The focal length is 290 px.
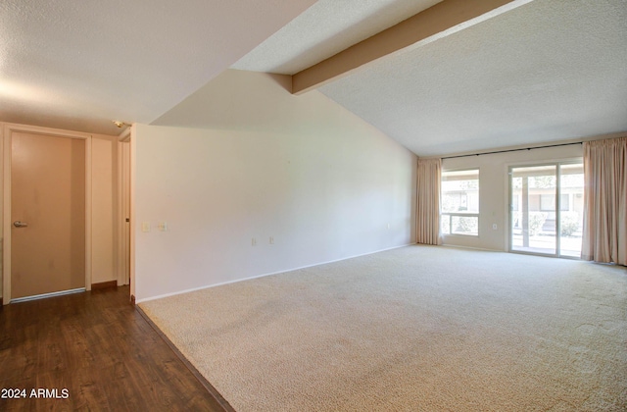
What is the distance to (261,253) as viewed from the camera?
15.5 ft

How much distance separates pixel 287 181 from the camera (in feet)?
16.5

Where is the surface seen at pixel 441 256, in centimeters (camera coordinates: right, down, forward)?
(286, 113, 639)

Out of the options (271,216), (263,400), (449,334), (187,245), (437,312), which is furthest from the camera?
(271,216)

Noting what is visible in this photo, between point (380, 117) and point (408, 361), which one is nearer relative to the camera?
point (408, 361)

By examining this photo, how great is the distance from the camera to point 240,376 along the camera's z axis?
2080 millimetres

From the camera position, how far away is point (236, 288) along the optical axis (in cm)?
408

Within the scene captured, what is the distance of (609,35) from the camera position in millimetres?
3197

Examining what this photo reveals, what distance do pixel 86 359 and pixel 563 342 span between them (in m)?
4.07

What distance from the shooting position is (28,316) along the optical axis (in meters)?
3.12

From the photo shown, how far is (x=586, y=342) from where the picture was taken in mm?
2561

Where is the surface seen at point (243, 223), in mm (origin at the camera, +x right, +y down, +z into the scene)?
(-1096, 268, 4477)

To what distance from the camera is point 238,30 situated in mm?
1578

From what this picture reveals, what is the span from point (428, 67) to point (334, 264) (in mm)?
3694

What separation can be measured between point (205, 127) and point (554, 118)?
236 inches

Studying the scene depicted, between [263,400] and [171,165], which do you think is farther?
[171,165]

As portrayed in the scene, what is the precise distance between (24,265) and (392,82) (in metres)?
5.88

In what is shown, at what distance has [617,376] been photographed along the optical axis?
209cm

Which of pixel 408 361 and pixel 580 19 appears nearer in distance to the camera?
pixel 408 361

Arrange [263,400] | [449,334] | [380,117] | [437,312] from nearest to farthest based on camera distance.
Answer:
[263,400] → [449,334] → [437,312] → [380,117]

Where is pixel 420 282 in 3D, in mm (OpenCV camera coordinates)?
(1665, 1179, 4441)

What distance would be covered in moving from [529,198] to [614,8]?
4494 millimetres

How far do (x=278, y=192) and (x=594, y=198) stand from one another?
20.0 ft
